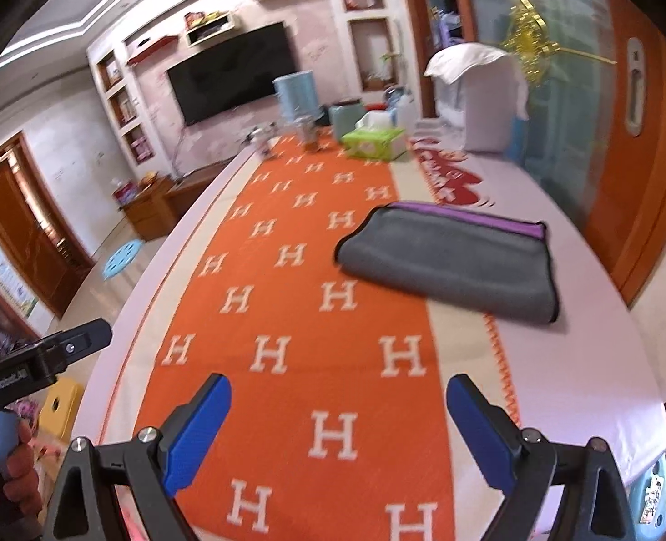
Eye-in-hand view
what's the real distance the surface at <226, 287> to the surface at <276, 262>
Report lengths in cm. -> 8.8 centimeters
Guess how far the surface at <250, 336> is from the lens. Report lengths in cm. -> 32.9 centimeters
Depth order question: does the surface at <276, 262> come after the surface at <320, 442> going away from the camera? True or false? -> True
